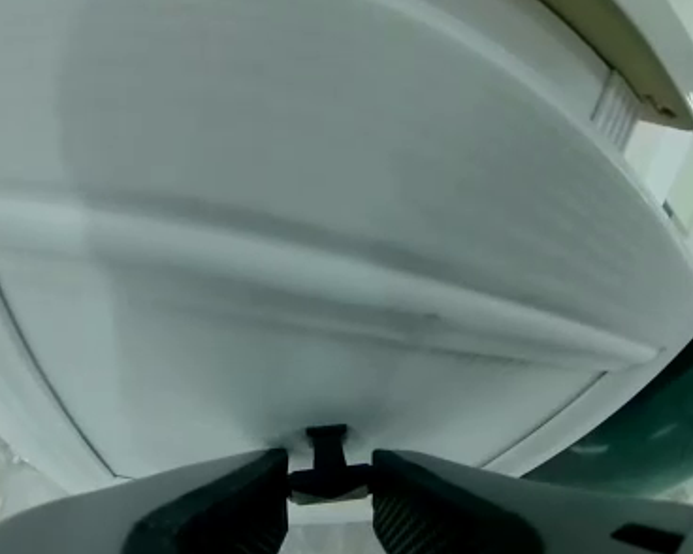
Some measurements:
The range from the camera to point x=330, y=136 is 4.5 cm.
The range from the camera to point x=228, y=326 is 6.6 cm.
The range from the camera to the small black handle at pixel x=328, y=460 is 8.8 cm.
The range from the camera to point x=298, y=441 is 9.5 cm.
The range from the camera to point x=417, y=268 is 6.4 cm.
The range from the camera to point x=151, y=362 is 7.0 cm.
